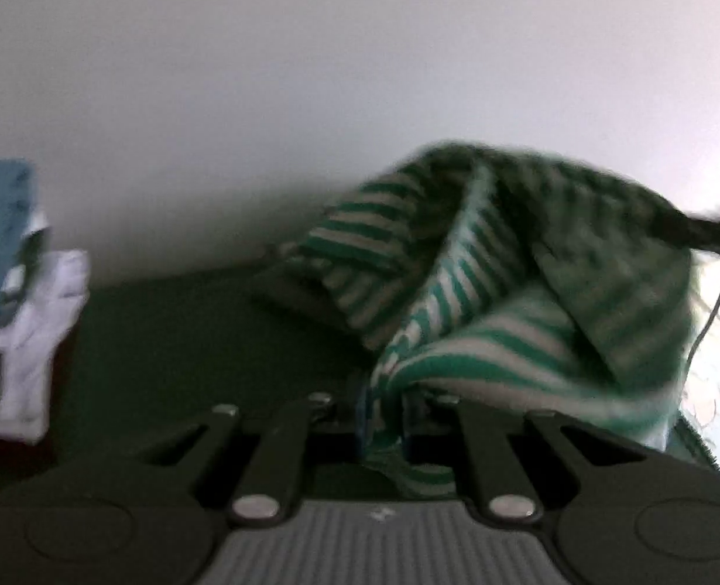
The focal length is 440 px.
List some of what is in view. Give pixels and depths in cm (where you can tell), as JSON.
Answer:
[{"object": "green-and-white striped garment", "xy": [496, 271]}, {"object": "dark green table", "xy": [186, 329], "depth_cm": 38.4}]

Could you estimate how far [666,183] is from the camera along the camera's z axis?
1.863 feet

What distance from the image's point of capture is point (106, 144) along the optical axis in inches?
13.97

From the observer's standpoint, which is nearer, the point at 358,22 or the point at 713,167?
the point at 358,22

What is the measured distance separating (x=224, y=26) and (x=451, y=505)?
1.288ft

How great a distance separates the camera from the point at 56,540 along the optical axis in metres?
0.049

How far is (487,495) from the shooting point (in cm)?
6.7

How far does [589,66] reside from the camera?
0.416 meters

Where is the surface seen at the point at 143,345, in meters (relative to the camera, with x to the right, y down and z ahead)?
(-0.200, 0.050, 0.368)

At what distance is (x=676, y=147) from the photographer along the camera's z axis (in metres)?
0.526

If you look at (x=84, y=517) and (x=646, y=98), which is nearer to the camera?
(x=84, y=517)

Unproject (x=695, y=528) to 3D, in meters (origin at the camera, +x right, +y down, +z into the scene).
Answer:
(0.053, 0.039, 0.047)

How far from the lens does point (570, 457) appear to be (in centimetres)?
7.6

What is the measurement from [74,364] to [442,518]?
401 millimetres

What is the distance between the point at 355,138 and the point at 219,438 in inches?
15.11

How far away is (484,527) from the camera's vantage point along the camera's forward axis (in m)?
0.060

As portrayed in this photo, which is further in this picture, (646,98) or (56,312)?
(646,98)

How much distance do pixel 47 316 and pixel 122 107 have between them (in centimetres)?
20.0
